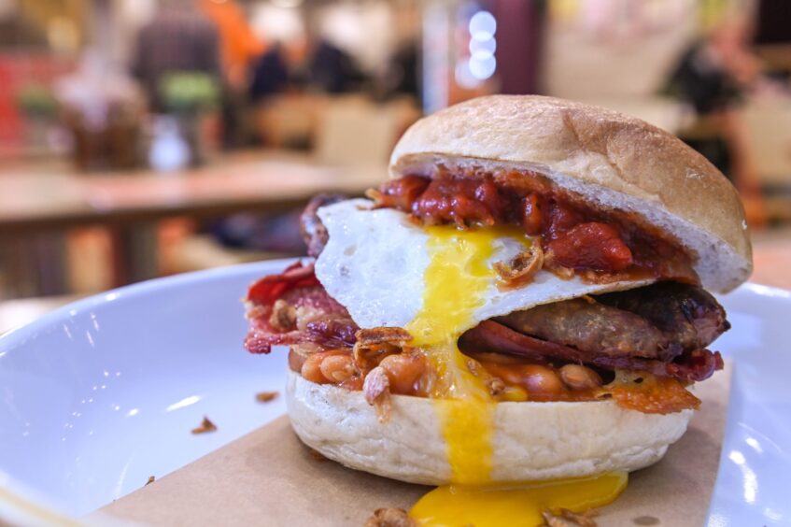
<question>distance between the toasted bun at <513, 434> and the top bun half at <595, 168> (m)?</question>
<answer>0.07 meters</answer>
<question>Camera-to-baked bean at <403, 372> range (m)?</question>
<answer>0.28 meters</answer>
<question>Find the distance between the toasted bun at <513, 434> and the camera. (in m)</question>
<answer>0.28 meters</answer>
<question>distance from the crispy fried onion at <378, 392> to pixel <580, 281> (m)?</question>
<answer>0.06 meters</answer>
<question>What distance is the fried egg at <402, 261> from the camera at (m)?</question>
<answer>0.30 meters</answer>
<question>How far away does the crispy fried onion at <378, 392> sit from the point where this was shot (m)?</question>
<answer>0.28 meters</answer>
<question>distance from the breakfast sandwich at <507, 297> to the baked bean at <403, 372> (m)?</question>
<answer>0.03 meters</answer>
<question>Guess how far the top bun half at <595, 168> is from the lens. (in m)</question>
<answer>0.28 meters</answer>
